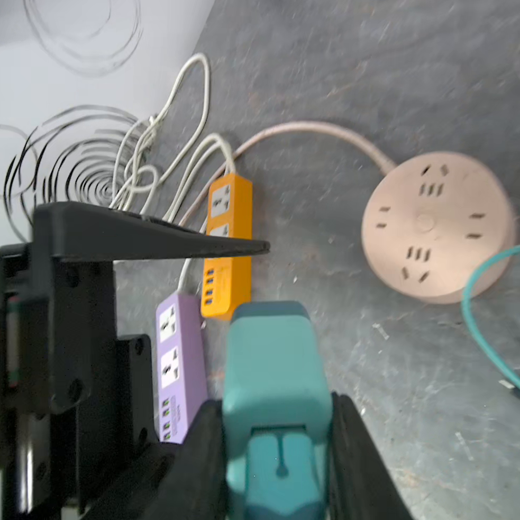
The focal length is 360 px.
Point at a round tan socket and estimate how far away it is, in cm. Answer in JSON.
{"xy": [438, 218], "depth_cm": 24.8}
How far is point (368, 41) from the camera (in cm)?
38.6
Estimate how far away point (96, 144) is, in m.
0.707
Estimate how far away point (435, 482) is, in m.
0.229
